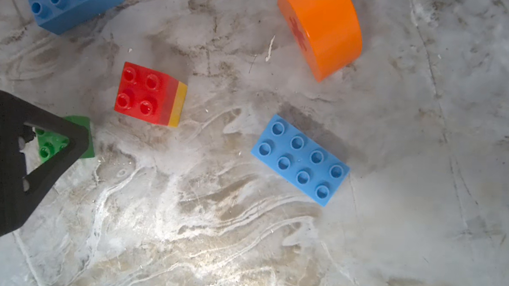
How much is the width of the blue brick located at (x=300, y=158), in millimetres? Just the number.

32

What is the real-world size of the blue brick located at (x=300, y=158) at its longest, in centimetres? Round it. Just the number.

6

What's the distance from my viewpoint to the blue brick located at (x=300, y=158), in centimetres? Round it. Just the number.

20

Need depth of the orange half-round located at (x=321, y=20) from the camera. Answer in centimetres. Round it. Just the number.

17

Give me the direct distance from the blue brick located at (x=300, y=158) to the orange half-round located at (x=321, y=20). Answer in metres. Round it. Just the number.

0.08

